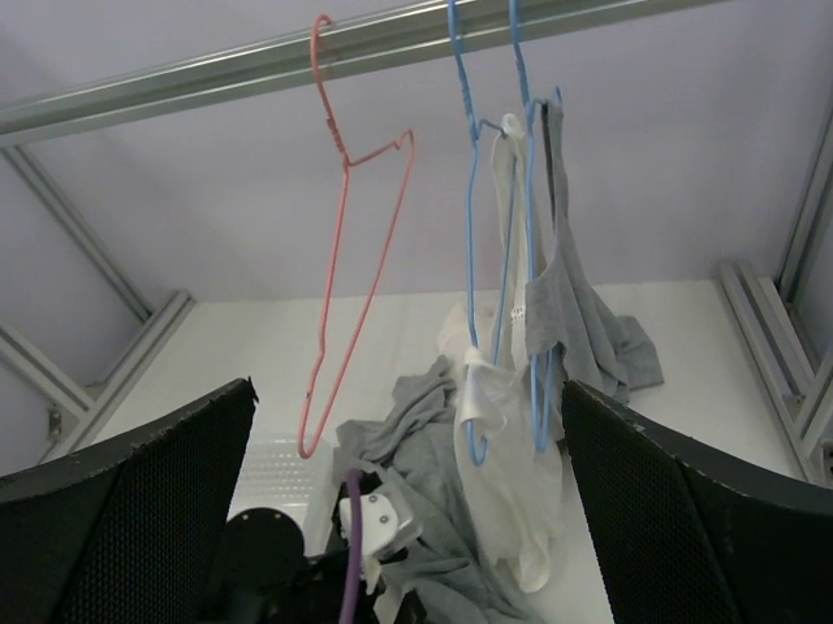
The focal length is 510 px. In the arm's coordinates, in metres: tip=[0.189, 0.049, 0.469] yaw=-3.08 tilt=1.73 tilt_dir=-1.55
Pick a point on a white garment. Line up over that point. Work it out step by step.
White garment: at (513, 493)
Where the gripper would land: below the picture
Offset right in the picture ≈ 0.023 m
Offset up in the picture ≈ 0.113 m
Picture right, in the arm's axes = (cos(yaw), sin(yaw)) = (cos(-3.08), sin(-3.08)) = (-0.998, -0.062)
Picture up, in the arm's axes = (-sin(yaw), cos(yaw)) = (0.062, -0.998)
Move = offset right × picture right + offset up × picture up = 0.023 × (-0.998, -0.062) + 0.113 × (0.062, -0.998) = (-0.016, -0.114) m
Target = tip + move = (0.189, 0.049) + (-0.016, -0.114) = (0.173, -0.065) m
Length of the move = √((-0.016)² + (-0.114)²) = 0.115 m
Lined up already (within 0.02 m)? 0.115 ≥ 0.02, so no
